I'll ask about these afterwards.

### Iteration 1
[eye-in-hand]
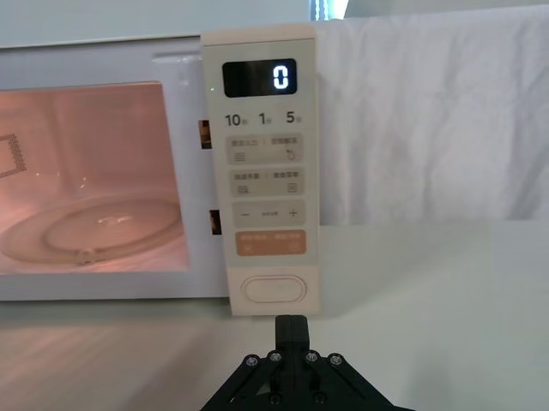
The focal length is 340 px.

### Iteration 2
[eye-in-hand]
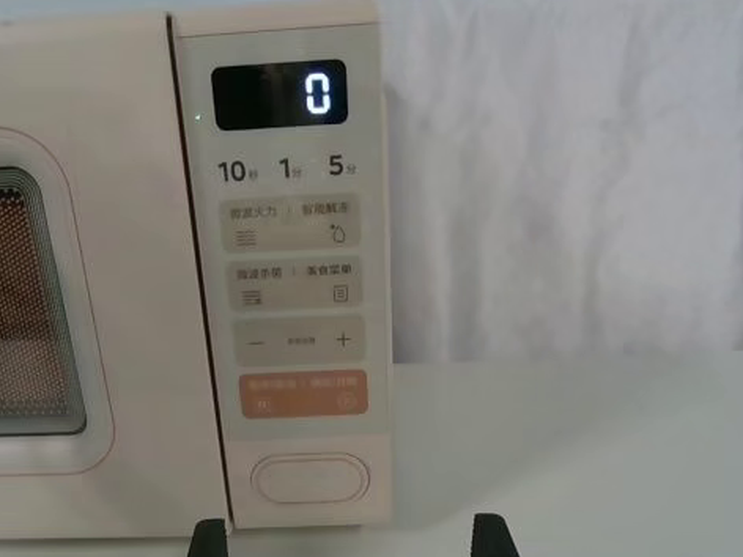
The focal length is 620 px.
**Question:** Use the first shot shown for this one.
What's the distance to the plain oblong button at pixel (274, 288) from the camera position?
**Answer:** approx. 0.30 meters

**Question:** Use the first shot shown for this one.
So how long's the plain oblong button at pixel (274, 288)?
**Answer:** approx. 0.06 meters

